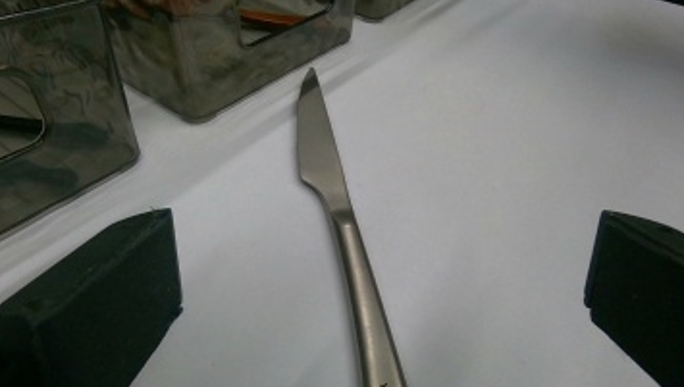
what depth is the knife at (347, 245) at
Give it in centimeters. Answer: 17.4
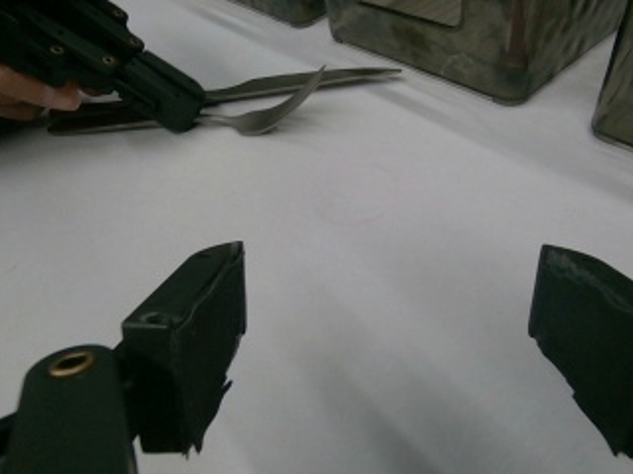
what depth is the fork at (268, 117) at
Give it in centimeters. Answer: 24.3
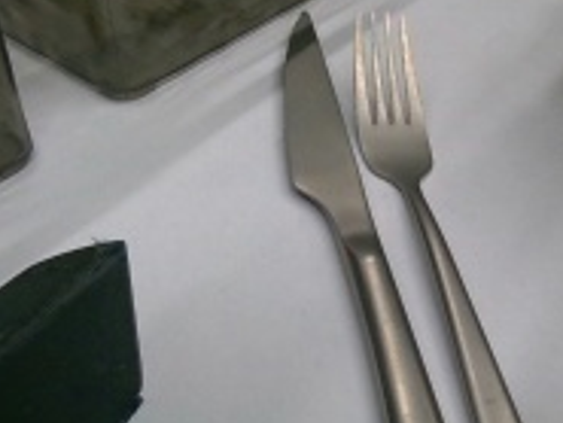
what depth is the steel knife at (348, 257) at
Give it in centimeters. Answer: 18.2
